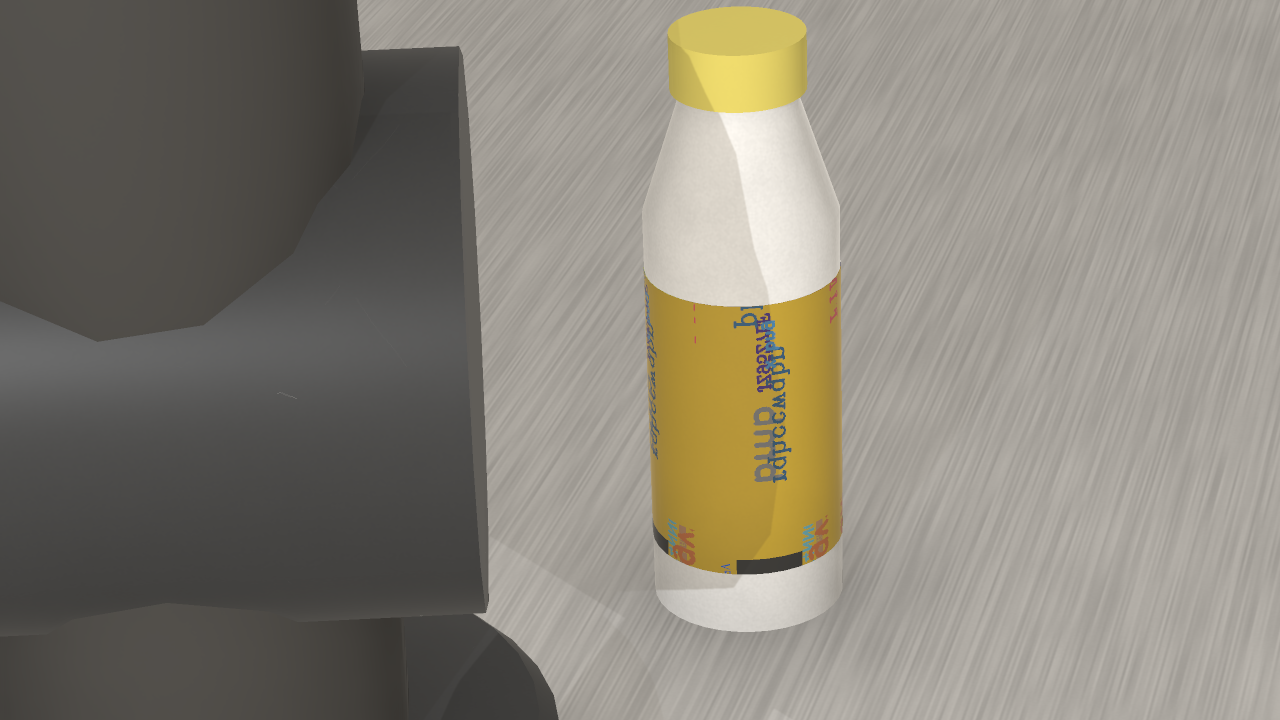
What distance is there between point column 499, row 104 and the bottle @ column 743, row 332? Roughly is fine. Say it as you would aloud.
thirty-four centimetres

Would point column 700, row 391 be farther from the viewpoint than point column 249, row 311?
yes

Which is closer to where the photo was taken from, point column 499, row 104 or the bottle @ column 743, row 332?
the bottle @ column 743, row 332

